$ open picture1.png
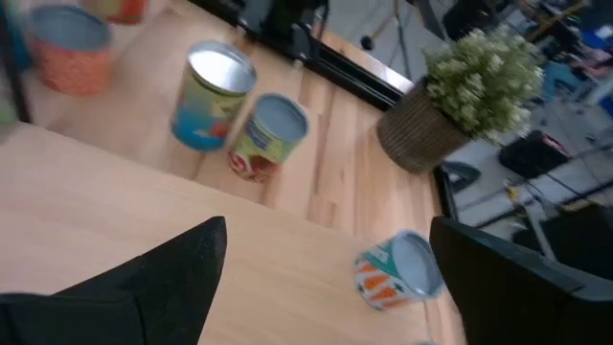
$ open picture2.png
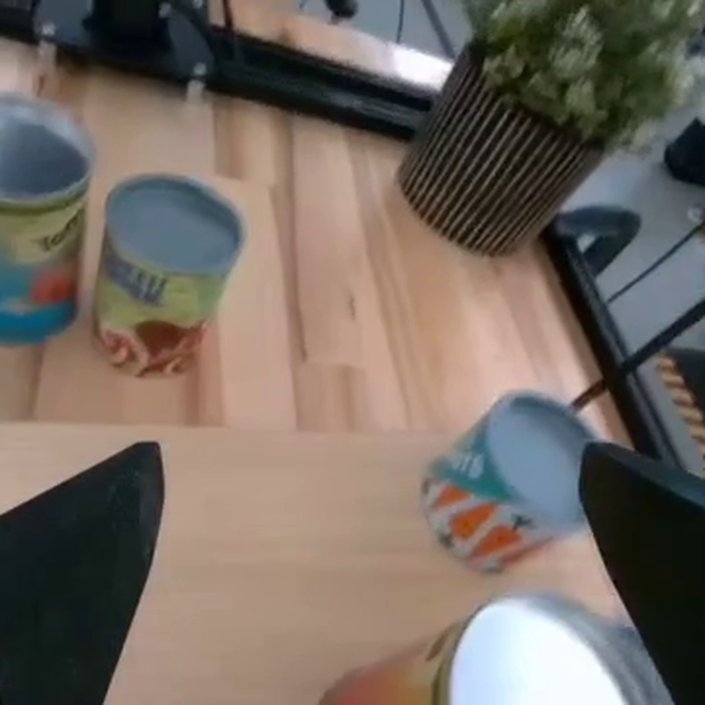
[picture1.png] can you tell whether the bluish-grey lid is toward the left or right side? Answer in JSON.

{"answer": "left"}

